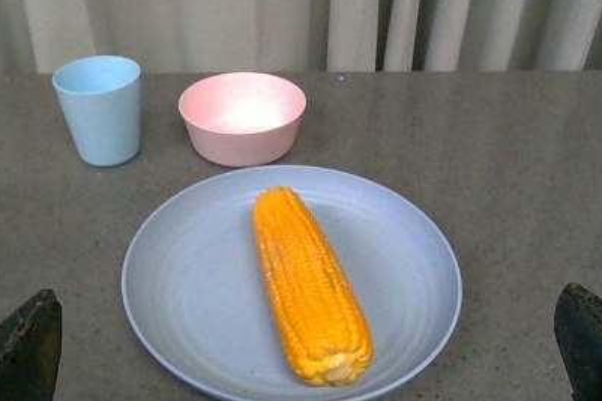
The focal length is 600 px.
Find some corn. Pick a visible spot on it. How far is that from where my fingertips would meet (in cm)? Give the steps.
Where the fingertips would meet: pixel (304, 303), depth ~ 10.0 cm
Corn: pixel (322, 323), depth ~ 33.1 cm
Forward = object depth - fingertip depth = 33.1 - 10.0 = 23.1 cm
Right of the fingertips ~ 2.8 cm
Down from the fingertips ~ 6.3 cm
Distance = sqrt(forward**2 + right**2 + down**2) = sqrt(23.1**2 + 2.8**2 + 6.3**2) = 24.1 cm
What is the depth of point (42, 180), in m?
0.525
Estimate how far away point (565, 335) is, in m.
0.097
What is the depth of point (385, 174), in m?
0.530
